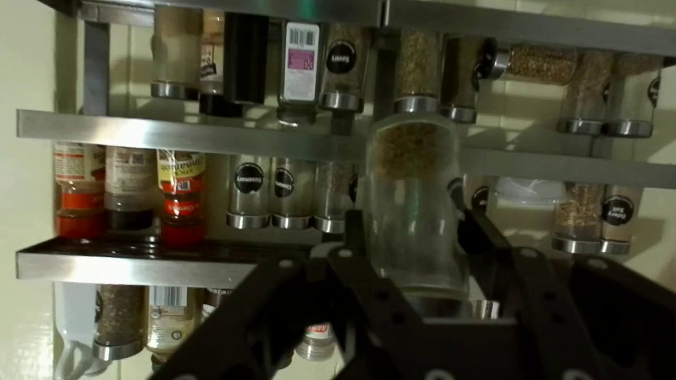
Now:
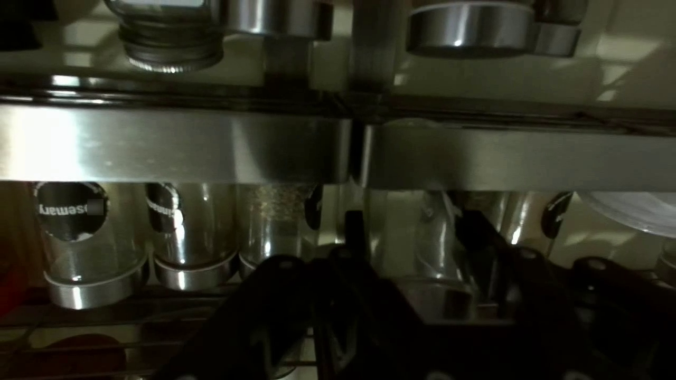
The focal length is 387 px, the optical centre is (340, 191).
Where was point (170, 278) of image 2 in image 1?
[281, 222]
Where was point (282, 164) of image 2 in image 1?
[342, 154]
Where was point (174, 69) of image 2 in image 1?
[296, 125]
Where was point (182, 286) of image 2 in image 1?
[286, 226]
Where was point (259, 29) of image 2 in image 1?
[336, 106]
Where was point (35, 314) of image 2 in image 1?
[204, 249]
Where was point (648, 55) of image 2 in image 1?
[529, 127]
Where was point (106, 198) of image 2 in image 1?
[263, 176]
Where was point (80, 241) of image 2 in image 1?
[249, 194]
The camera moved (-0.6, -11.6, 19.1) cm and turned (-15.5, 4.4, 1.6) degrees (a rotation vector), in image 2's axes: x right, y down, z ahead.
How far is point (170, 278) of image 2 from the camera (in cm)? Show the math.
In image 1: (281, 222)
Lens distortion: small
Corrected for the turn = (281, 222) rotated by (15.5, -4.4, -1.6) degrees = (248, 118)
Parallax in y = 118 - 278 = -160 px
Pixels from centre = 118 - 191 = -73 px
Depth = (focal length × move down - pixels from centre × move ahead) / parallax = (387 × (-11.6) - (-73) × 19.1) / (-160) = (-4489.2 - (-1394.3)) / (-160) = -3094.9 / (-160) = 19.3 cm
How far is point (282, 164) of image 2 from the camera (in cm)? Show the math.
In image 1: (342, 154)
Lens distortion: small
Corrected for the turn = (342, 154) rotated by (15.5, -4.4, -1.6) degrees = (309, 43)
Parallax in y = 43 - 164 = -121 px
Pixels from centre = 43 - 191 = -148 px
Depth = (focal length × move down - pixels from centre × move ahead) / parallax = (387 × (-11.6) - (-148) × 19.1) / (-121) = (-4489.2 - (-2826.8)) / (-121) = -1662.4 / (-121) = 13.7 cm
